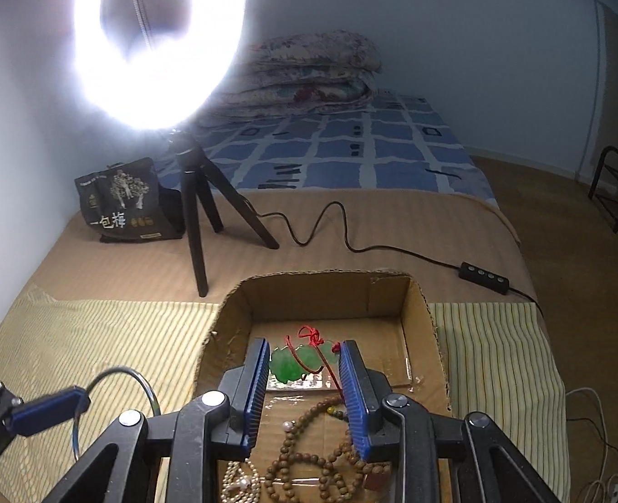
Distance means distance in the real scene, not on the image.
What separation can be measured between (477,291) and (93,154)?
37.37 inches

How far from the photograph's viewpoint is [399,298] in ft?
0.82

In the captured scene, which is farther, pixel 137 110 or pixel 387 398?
pixel 137 110

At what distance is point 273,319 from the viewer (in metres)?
0.28

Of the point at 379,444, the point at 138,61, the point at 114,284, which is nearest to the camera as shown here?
the point at 379,444

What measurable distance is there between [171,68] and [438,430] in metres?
0.29

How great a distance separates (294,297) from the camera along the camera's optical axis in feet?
0.86

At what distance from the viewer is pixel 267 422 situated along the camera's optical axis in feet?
0.67

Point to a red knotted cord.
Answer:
(311, 336)

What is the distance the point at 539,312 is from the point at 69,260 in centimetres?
81.9

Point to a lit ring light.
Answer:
(160, 42)

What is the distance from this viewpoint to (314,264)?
35.3cm

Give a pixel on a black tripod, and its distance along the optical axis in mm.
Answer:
[191,210], 302 mm

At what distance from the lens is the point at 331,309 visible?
0.882 ft

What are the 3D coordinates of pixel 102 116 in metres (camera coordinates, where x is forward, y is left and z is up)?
(0.605, 0.616, 0.426)

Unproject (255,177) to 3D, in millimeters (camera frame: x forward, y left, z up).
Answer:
(587, 115, 161)

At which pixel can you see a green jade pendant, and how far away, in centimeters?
(287, 361), 11.9 centimeters

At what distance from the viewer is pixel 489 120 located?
117.7 cm

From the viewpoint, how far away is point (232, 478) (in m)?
0.16

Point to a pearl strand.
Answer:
[241, 487]

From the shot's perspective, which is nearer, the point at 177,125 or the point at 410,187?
the point at 177,125

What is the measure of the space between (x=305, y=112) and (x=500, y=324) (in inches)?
37.03

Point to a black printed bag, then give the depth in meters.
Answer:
[128,202], 0.400 meters
